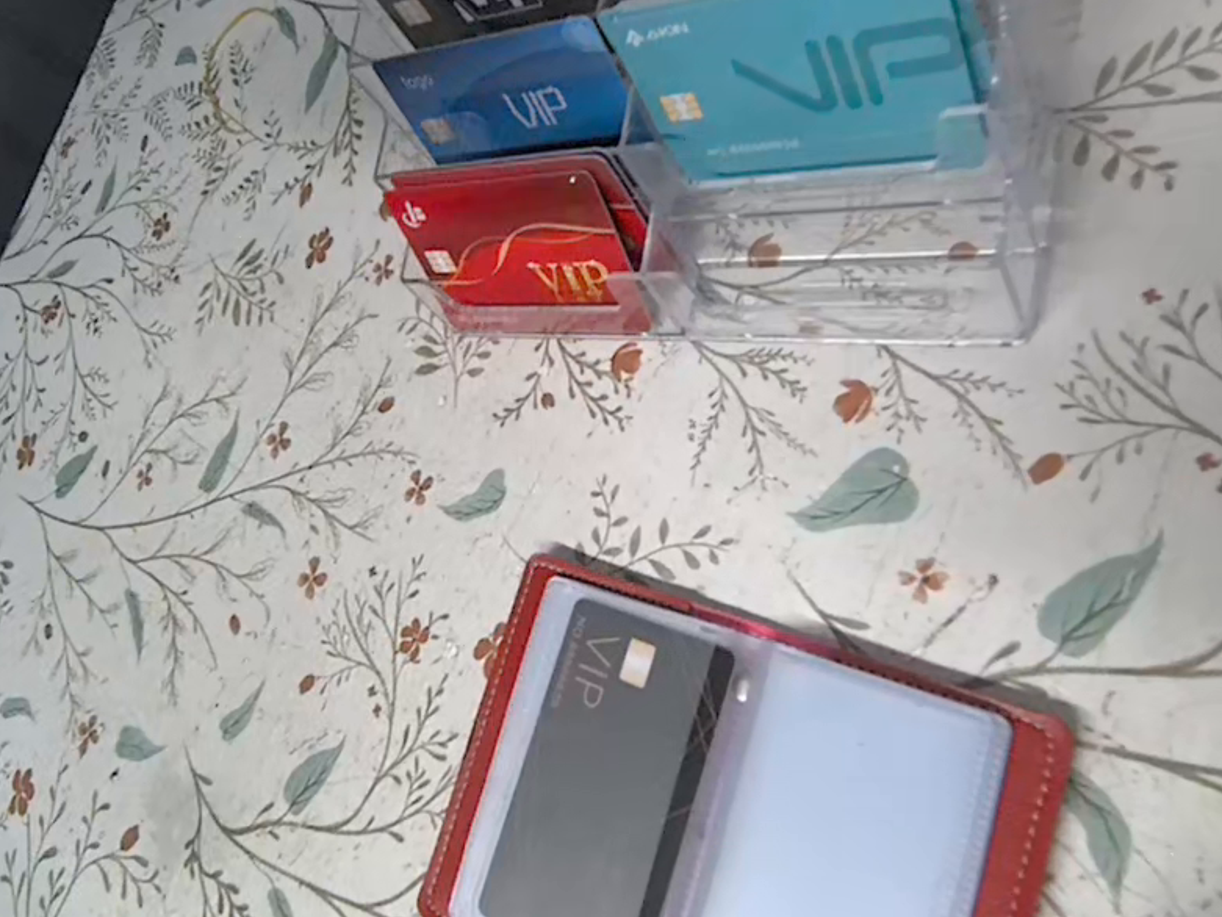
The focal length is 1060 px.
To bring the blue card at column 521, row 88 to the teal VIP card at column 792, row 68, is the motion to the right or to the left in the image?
right
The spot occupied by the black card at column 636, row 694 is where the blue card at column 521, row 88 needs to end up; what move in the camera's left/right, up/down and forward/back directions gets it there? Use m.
right 0.032 m, down 0.159 m, back 0.019 m
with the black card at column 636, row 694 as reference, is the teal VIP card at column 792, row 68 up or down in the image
up
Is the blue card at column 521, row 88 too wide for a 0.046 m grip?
nope
